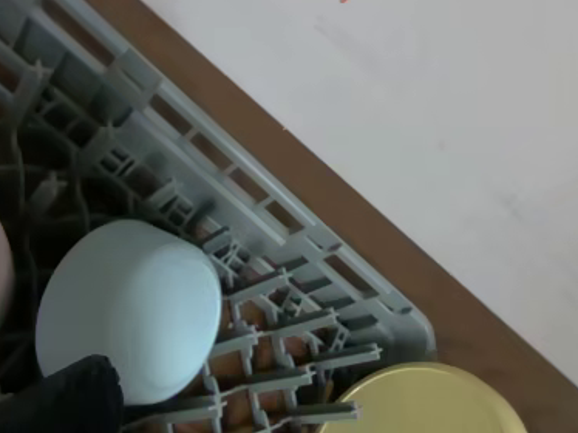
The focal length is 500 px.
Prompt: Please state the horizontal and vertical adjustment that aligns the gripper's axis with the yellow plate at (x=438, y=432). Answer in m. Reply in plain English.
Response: The in-plane displacement from the gripper axis to the yellow plate at (x=438, y=432) amounts to 0.064 meters right and 0.249 meters down.

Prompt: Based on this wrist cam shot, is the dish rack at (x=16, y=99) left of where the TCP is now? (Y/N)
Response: Y.

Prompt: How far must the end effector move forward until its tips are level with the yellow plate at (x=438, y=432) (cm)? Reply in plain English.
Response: Along the gripper's pointing direction, the yellow plate at (x=438, y=432) lies ahead of the fingertips by 19.7 centimeters.

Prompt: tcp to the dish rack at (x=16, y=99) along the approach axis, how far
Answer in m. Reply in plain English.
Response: The forward offset of the dish rack at (x=16, y=99) from the gripper's fingertips along the gripper's axis is 0.271 meters.

